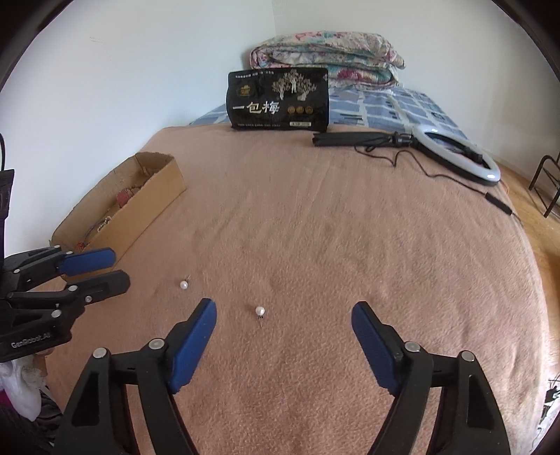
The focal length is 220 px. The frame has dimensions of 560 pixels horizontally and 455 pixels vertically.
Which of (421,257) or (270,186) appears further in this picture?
(270,186)

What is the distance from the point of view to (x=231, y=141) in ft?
1.437

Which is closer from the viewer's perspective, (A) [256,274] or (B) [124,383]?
(B) [124,383]

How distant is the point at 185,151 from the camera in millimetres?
439

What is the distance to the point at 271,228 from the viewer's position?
0.258 metres

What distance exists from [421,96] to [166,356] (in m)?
1.467

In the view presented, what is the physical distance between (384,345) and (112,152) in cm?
68.7

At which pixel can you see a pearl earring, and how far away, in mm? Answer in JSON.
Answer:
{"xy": [260, 311], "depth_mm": 189}

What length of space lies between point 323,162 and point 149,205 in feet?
0.944

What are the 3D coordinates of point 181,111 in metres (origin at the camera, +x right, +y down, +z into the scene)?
(-0.362, -0.478, 0.612)

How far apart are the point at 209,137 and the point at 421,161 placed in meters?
0.483

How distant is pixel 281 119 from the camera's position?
0.420 metres

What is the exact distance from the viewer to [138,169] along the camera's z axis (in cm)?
36.8

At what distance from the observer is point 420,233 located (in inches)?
8.98

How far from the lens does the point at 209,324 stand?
97 mm

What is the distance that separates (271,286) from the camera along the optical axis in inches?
8.22

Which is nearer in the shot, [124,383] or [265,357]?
[124,383]

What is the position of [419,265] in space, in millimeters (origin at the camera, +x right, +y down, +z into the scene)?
(152, 25, 201)
